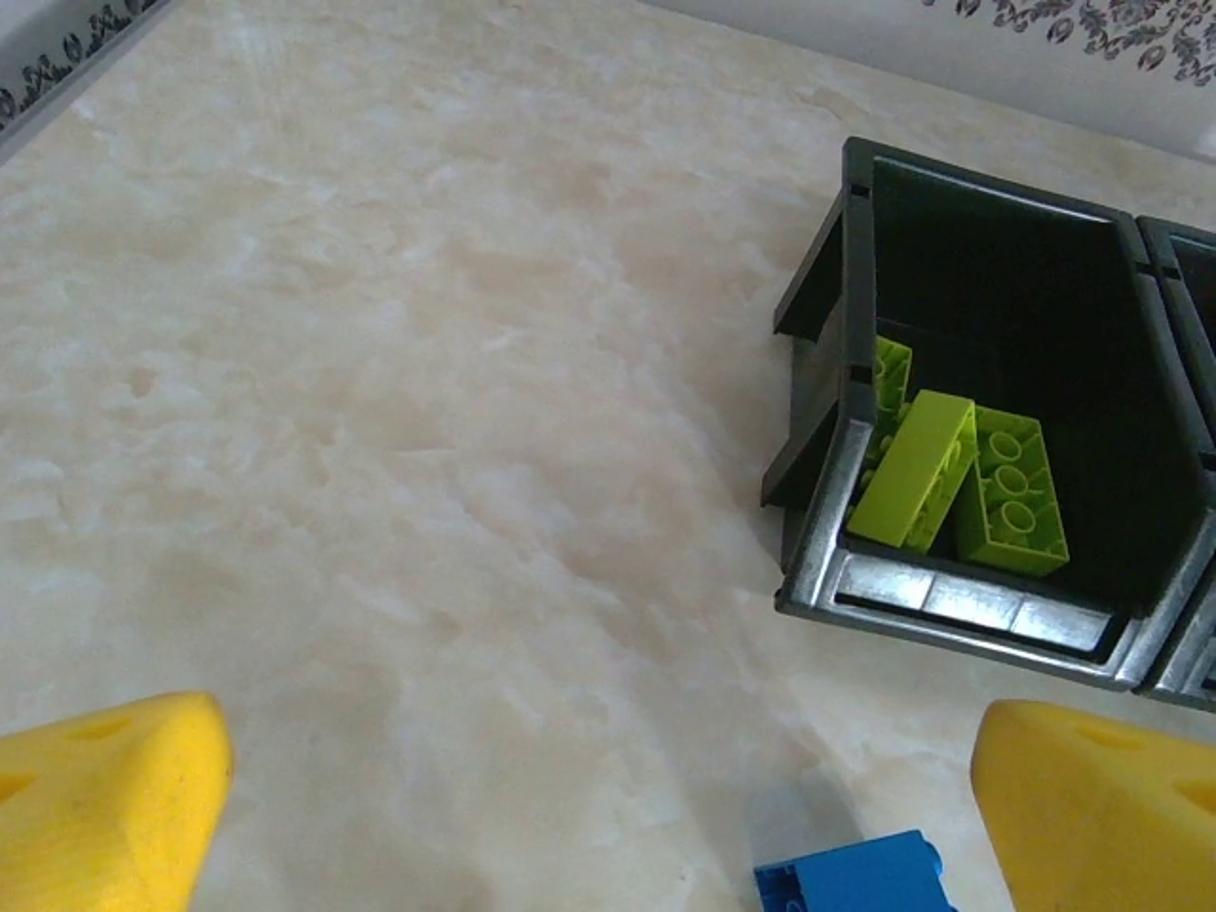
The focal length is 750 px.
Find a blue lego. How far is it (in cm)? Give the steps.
Location: (852, 882)
Edges: (755, 871), (943, 871)
Size in the image = 943 - 755 = 188 px
Physical size ~ 5.0 cm
Distance = focal length * physical size / size in the image = 750 * 5.0 / 188 = 19.9 cm
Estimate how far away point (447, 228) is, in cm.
34.0
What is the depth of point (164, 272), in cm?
30.0
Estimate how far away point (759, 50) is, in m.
0.470
